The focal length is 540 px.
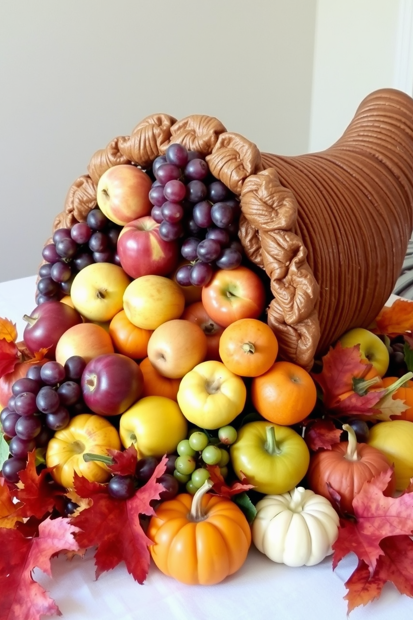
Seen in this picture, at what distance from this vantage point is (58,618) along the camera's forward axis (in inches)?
21.6

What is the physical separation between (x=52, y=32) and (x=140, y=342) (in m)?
1.55

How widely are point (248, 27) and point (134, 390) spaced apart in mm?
2120

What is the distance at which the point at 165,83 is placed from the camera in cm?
219

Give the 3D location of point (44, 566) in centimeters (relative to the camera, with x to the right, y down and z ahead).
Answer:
(-17, 27, 57)

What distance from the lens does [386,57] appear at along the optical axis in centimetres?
209

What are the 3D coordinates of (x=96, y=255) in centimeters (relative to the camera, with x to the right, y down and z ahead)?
(-17, -9, 85)

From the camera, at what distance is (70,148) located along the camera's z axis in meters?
2.08

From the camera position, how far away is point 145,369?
75 centimetres

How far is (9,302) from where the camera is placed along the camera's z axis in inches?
50.6

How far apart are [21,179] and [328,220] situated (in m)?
1.57

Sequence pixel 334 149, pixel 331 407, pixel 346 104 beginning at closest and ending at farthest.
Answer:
pixel 331 407 → pixel 334 149 → pixel 346 104

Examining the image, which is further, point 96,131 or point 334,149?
point 96,131

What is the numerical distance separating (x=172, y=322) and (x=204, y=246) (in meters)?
0.11

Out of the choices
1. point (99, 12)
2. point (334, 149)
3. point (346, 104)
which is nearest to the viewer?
point (334, 149)

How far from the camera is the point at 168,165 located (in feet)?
2.39

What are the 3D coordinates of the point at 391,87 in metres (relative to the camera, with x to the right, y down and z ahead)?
(0.73, -0.87, 2.10)

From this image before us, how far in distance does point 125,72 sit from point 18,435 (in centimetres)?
177

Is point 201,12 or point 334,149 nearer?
point 334,149

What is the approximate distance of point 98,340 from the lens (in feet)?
2.46

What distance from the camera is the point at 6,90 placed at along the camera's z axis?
187cm

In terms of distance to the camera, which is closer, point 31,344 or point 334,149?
point 31,344

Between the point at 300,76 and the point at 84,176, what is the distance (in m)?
1.99
